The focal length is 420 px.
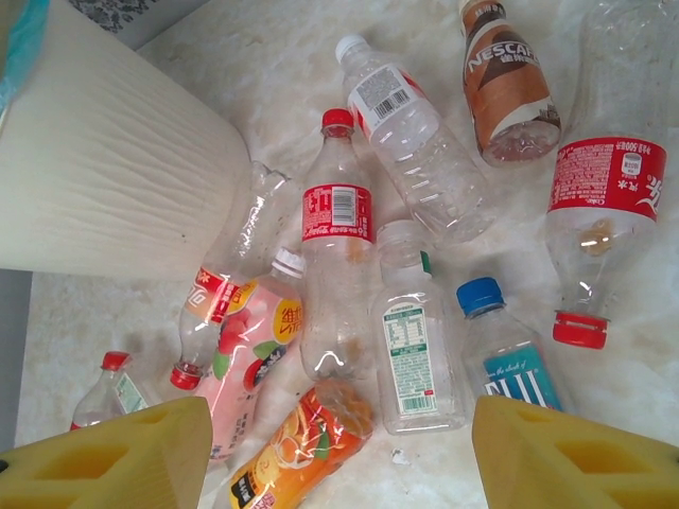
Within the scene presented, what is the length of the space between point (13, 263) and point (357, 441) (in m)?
0.313

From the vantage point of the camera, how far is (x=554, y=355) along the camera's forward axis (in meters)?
0.301

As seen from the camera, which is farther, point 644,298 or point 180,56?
point 180,56

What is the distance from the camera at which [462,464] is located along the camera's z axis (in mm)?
318

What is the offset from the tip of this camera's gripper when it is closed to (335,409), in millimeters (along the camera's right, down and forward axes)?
(-4, 81, 229)

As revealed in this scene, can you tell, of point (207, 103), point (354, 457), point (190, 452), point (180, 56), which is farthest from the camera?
point (180, 56)

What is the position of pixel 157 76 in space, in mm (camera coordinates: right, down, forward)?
(-172, -172, 391)

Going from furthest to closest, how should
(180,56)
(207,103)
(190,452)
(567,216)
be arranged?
(180,56)
(207,103)
(567,216)
(190,452)

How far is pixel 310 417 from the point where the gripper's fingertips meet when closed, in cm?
24.6

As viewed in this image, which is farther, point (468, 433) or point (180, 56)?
point (180, 56)

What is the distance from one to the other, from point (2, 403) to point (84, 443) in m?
0.837

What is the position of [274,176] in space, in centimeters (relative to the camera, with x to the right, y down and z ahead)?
(-6.7, -8.4, 42.7)

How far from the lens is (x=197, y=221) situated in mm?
420

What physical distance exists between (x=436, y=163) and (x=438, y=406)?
0.583 ft

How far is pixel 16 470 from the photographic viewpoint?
61mm

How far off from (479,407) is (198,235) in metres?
0.388

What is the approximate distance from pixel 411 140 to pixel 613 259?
0.165m

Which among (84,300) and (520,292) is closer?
(520,292)

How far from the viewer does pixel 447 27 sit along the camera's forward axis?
0.394m

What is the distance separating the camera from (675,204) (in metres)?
0.282

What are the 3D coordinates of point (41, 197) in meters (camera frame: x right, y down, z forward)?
(-0.216, -0.044, 0.299)

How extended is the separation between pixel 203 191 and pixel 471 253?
261 mm

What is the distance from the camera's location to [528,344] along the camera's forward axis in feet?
0.895

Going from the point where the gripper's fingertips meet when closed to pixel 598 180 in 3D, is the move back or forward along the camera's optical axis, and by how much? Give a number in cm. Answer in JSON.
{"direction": "forward", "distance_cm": 15.9}

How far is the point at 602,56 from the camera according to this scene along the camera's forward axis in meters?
0.314

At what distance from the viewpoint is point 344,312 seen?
14.91 inches

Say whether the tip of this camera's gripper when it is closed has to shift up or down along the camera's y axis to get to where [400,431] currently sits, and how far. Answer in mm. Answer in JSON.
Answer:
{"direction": "down", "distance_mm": 81}
